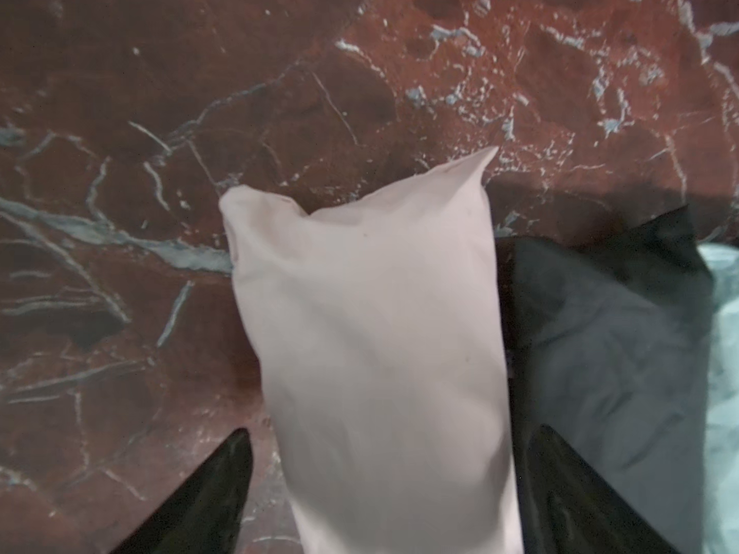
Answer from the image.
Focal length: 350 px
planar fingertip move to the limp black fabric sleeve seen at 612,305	6.6 centimetres right / 2.7 centimetres up
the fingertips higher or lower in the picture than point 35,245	lower
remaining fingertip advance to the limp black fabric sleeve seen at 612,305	2.2 centimetres
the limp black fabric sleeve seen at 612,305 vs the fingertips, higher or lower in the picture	higher
